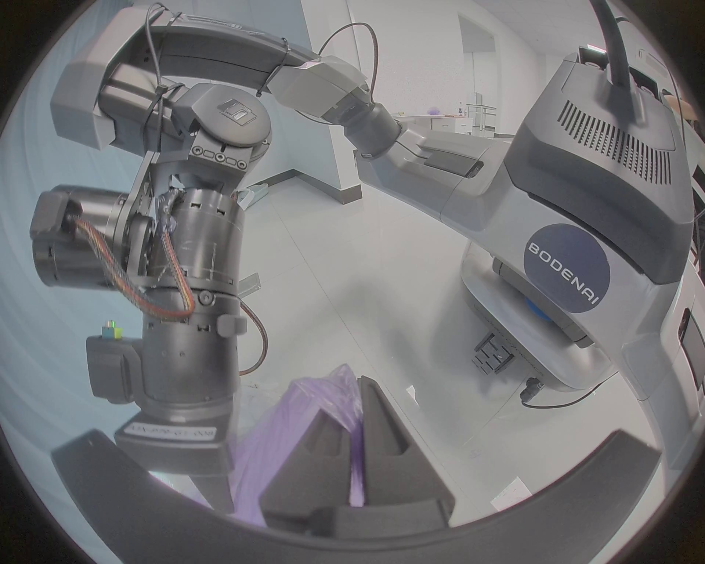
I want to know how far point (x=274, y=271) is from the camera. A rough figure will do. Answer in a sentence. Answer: From the look of it, point (x=274, y=271) is 0.79 m from the camera.
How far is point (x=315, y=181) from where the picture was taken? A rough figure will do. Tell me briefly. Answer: Along the camera's viewing axis, point (x=315, y=181) is 1.35 m out.
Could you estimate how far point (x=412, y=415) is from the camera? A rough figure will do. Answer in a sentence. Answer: In this image, the depth of point (x=412, y=415) is roughly 0.37 m.
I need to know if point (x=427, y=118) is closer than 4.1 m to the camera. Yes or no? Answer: yes
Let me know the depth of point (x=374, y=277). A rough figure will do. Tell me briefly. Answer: The depth of point (x=374, y=277) is 0.67 m.
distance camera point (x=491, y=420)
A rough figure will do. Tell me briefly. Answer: Measured from the camera, point (x=491, y=420) is 0.31 m away.
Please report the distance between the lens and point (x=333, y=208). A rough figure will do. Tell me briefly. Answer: Point (x=333, y=208) lies at roughly 1.10 m from the camera.
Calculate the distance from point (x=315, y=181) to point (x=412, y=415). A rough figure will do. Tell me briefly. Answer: distance from point (x=315, y=181) to point (x=412, y=415) is roughly 1.53 m
